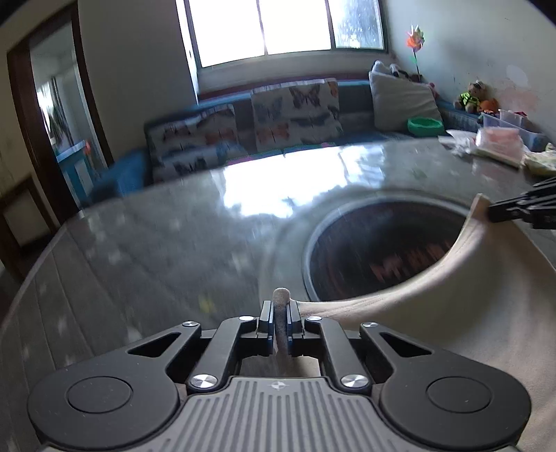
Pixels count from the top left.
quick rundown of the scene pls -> A black gripper is over a dark, shiny table with a beige fabric item lying on it. A blue bench with patterned cushions sits behind the table under a bright window. Some small items, including a green dish-like object and a plush-looking toy, are at the far right.
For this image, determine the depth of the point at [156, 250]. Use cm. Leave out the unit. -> 30.7
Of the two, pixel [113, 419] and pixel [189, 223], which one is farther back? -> pixel [189, 223]
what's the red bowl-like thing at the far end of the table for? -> It's green, not red; use unclear.
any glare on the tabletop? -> Yes, bright window reflections.
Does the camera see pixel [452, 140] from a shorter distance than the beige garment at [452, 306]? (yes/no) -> No.
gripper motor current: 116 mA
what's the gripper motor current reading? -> The gripper motor current is 116 mA.
